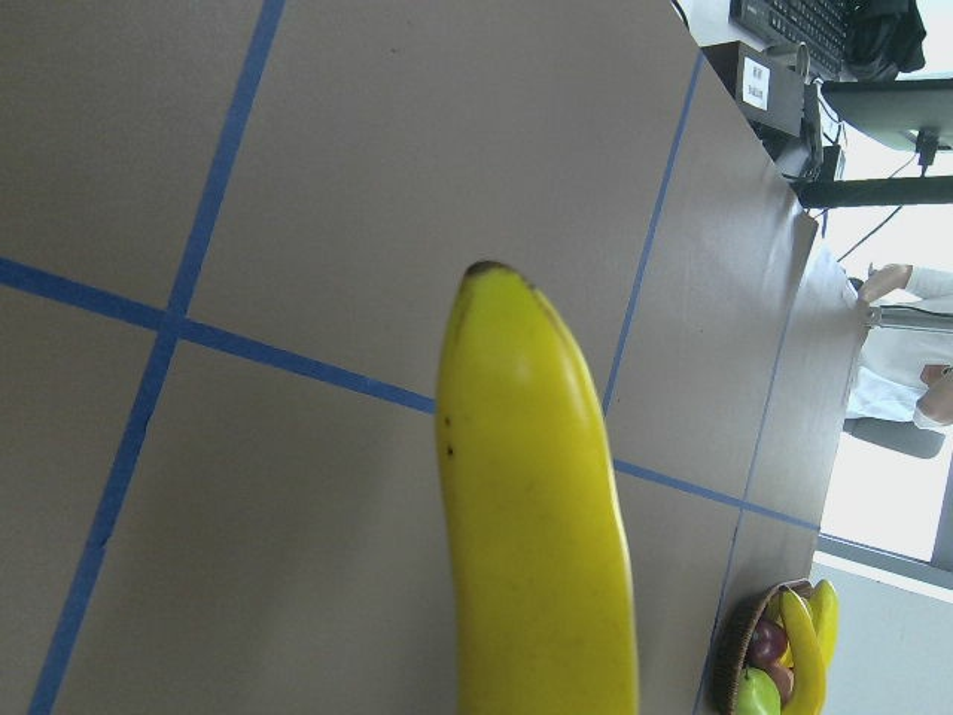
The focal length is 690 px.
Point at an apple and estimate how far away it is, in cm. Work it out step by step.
Location: (769, 639)
Edges: (756, 666), (777, 624)
Span in pixels = √((777 − 756)² + (666 − 624)²) = 47 px
Real span ≈ 6.2 cm
Depth = focal length × real span / span in pixels = 690 × 6.2 / 47 = 91.0 cm
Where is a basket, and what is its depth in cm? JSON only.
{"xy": [739, 626], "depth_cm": 91.2}
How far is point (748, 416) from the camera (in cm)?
87.2
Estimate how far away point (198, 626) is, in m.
0.353
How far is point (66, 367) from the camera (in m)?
0.292
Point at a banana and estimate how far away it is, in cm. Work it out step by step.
Location: (527, 480)
Edges: (442, 497), (614, 483)
Span in pixels = √((614 − 442)² + (497 − 483)²) = 173 px
Real span ≈ 3.6 cm
Depth = focal length × real span / span in pixels = 690 × 3.6 / 173 = 14.4 cm
